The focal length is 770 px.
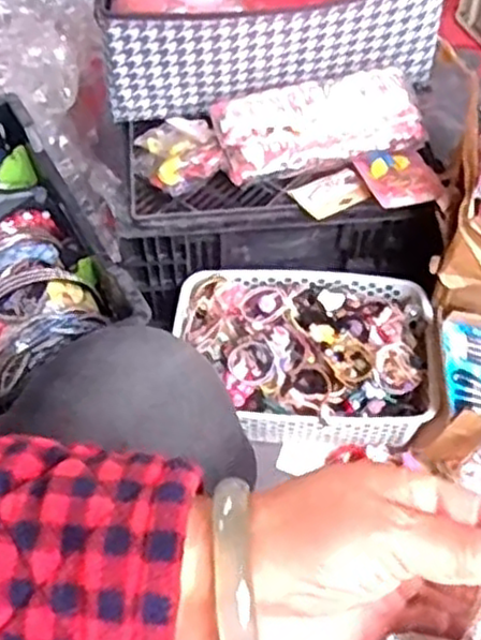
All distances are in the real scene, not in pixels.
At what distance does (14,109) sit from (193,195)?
0.788 ft

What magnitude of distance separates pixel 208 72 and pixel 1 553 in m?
0.72

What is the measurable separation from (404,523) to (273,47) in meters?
0.70

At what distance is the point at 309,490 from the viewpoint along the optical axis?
294 mm

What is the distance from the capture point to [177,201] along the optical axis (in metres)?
0.89

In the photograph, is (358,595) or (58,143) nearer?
(358,595)

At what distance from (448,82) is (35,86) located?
0.67m

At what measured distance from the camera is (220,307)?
0.94m

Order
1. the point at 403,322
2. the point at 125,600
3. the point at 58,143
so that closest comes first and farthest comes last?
the point at 125,600 < the point at 403,322 < the point at 58,143

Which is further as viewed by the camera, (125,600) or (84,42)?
(84,42)

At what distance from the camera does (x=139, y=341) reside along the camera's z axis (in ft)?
1.56

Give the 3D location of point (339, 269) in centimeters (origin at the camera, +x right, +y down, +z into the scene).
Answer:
(12.5, -6.5, 98.2)

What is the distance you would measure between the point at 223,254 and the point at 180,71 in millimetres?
228

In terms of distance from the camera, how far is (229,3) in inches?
33.77

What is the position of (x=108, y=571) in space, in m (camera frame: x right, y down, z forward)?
(-0.046, 0.087, 0.273)

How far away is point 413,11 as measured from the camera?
0.87m

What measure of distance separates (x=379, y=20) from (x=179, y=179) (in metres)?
0.29

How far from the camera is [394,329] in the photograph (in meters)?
0.92

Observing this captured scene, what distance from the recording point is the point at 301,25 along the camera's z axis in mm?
843

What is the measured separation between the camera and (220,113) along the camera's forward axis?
2.898 feet

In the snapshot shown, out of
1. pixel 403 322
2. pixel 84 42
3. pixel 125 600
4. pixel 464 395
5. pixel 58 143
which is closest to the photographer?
pixel 125 600

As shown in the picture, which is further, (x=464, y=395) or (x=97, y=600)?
(x=464, y=395)

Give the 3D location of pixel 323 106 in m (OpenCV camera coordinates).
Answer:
(0.096, -0.248, 0.883)
